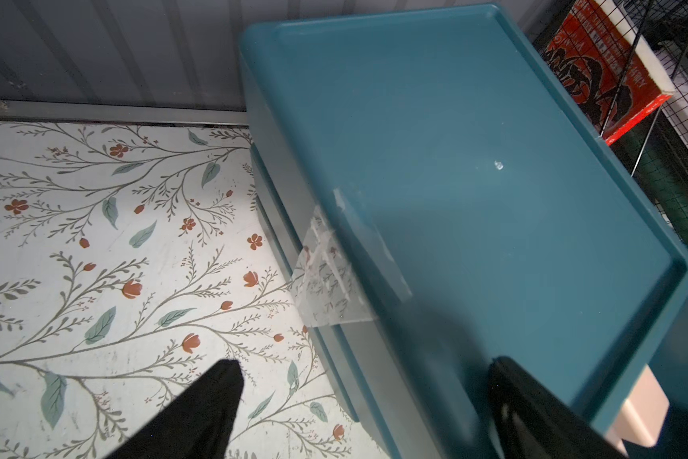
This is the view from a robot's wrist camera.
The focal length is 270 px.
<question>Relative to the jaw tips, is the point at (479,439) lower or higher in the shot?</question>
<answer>lower</answer>
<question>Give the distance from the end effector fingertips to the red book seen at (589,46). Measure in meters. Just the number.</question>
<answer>0.399</answer>
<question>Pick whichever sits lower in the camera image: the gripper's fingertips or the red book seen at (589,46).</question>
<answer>the gripper's fingertips</answer>
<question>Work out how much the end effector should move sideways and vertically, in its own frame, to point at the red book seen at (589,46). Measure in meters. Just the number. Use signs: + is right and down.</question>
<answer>(0.256, -0.115)</answer>
